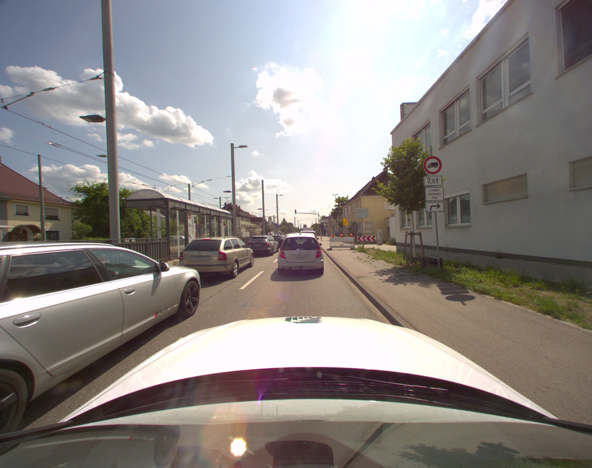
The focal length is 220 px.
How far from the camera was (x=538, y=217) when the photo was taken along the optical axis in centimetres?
786

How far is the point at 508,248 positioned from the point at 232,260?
11.0 metres

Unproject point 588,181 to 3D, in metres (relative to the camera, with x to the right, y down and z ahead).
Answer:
(8.57, -1.49, 6.58)

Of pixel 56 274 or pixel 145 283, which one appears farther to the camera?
pixel 145 283

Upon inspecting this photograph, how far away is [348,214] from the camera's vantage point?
3768 centimetres

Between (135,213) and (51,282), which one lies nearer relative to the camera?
(51,282)

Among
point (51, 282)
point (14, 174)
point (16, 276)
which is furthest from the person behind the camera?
point (14, 174)

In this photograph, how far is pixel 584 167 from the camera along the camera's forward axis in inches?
262

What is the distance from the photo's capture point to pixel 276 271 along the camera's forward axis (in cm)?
933

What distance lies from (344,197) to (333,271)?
39.7m

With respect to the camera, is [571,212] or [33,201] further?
[33,201]

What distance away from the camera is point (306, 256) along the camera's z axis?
7.98m

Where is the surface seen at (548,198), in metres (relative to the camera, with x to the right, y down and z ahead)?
(8.47, -1.15, 7.56)

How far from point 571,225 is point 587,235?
0.48 metres

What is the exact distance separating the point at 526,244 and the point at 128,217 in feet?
141

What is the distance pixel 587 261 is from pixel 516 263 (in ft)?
5.06

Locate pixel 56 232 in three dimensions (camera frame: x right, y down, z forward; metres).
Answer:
(-31.65, -0.04, 28.75)

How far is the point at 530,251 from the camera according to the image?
821 centimetres

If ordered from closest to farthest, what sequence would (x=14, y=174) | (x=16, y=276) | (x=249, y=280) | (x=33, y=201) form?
(x=16, y=276), (x=249, y=280), (x=33, y=201), (x=14, y=174)

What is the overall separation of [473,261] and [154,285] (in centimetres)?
1041

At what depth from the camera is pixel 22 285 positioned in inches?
100

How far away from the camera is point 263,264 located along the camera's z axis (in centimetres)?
1160

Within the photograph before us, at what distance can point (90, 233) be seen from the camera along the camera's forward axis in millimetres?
33508
